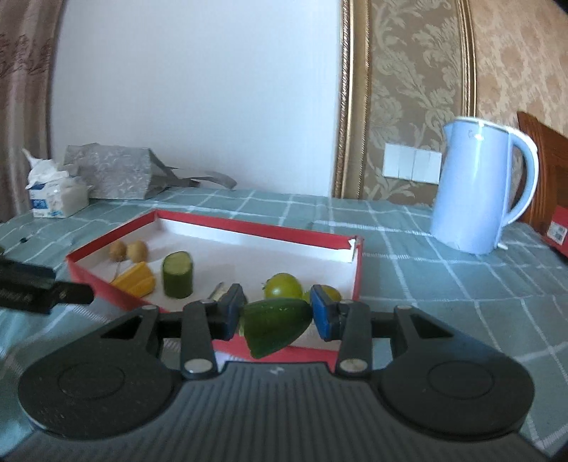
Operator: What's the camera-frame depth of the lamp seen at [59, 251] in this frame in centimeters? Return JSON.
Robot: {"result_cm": null}
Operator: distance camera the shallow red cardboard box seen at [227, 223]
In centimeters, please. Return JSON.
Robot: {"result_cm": 37.1}
